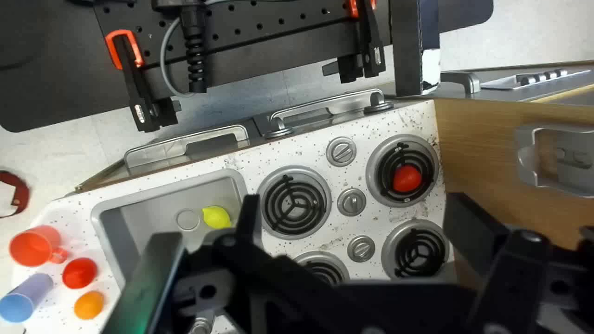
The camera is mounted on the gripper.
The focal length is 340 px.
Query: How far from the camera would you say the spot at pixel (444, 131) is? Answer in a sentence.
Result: The scene depth at the spot at pixel (444, 131) is 582 mm.
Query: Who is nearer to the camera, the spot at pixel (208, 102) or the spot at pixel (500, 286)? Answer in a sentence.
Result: Of the spot at pixel (208, 102) and the spot at pixel (500, 286), the shallower in depth is the spot at pixel (500, 286).
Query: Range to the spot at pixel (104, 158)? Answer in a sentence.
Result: The spot at pixel (104, 158) has a depth from the camera of 1063 mm.
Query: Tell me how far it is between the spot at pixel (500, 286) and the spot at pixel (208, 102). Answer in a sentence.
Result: The straight-line distance between the spot at pixel (500, 286) and the spot at pixel (208, 102) is 1056 mm.
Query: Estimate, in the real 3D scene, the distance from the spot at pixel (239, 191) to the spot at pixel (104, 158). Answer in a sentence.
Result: The real-world distance between the spot at pixel (239, 191) and the spot at pixel (104, 158) is approximately 706 mm.
